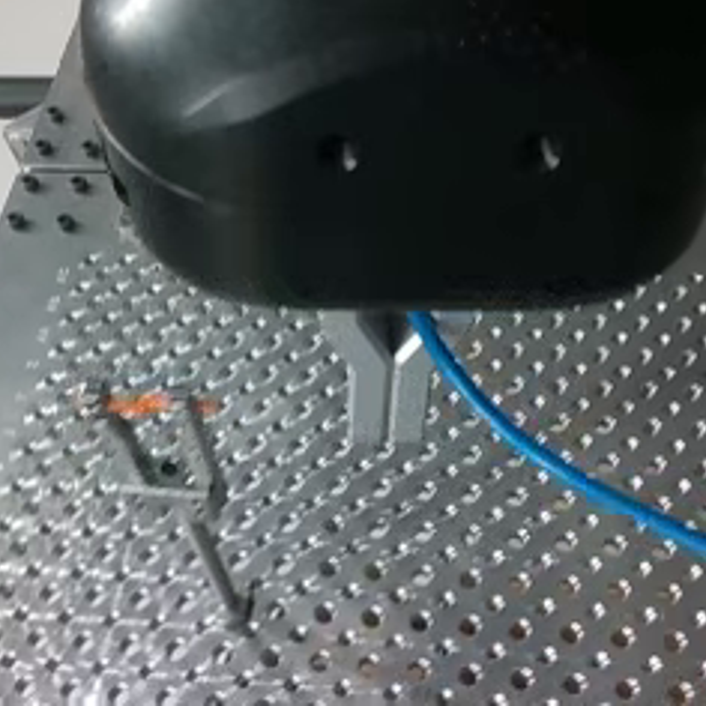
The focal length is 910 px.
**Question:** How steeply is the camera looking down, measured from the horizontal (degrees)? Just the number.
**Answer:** 55

